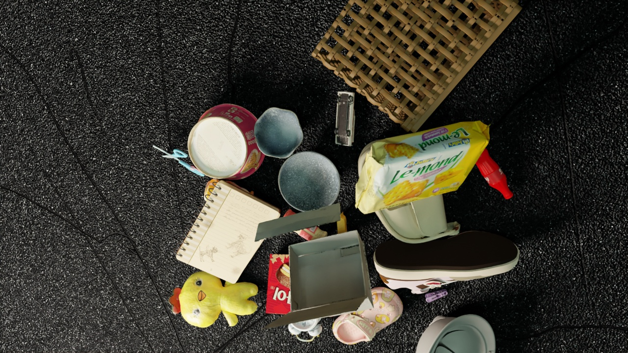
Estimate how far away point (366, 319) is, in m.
0.988
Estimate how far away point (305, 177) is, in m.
0.962
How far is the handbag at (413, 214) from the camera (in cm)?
92.3
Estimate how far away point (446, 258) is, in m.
0.907
